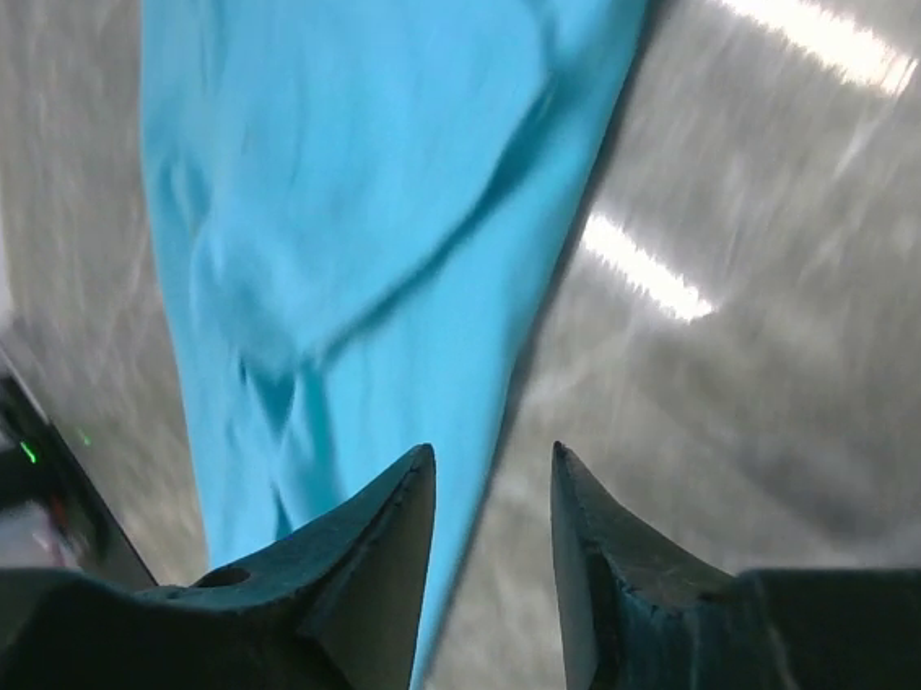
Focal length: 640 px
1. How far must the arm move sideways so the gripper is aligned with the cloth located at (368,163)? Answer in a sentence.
The TCP must translate sideways to align with the cloth located at (368,163), by 4.1 centimeters to the left.
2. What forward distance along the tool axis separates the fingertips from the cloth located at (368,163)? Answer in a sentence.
The remaining forward travel before the fingers are even with the cloth located at (368,163) is 9.9 centimeters.
